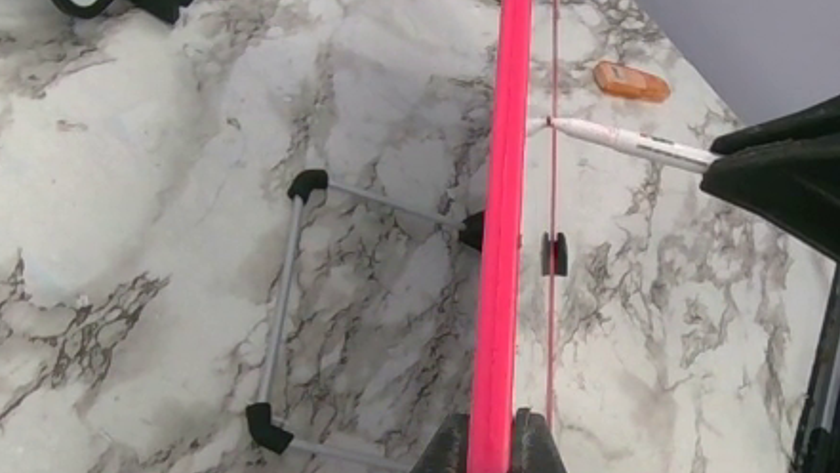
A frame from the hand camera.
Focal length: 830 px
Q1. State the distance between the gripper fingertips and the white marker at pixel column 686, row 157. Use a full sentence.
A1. The white marker at pixel column 686, row 157 is located 9 inches from the end effector's fingertips.

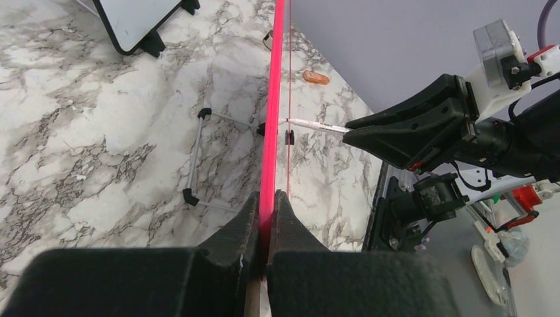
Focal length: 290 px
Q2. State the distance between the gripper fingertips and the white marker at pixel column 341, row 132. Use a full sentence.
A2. The white marker at pixel column 341, row 132 is located 9 inches from the end effector's fingertips.

